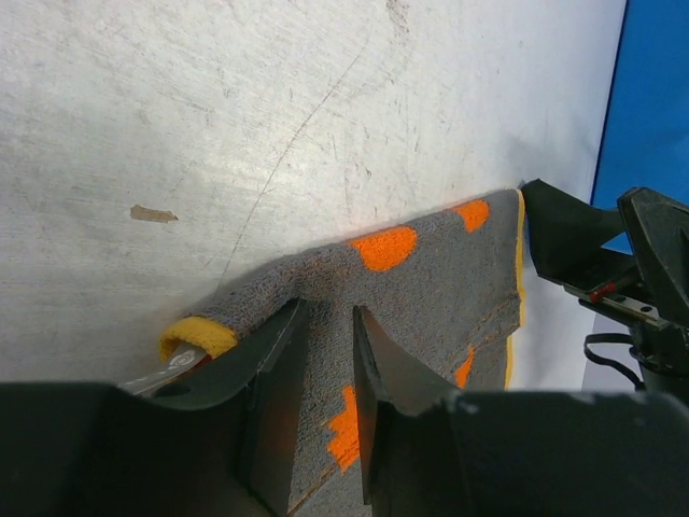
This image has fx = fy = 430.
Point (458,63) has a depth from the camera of 0.214 meters.
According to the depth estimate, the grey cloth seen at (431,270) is 0.215 meters from the camera.
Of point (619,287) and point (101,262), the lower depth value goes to point (101,262).
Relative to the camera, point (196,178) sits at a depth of 0.117 meters.
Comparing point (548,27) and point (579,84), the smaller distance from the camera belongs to point (548,27).
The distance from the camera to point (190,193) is 0.116 meters.
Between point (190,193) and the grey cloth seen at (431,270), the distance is 0.133 meters.
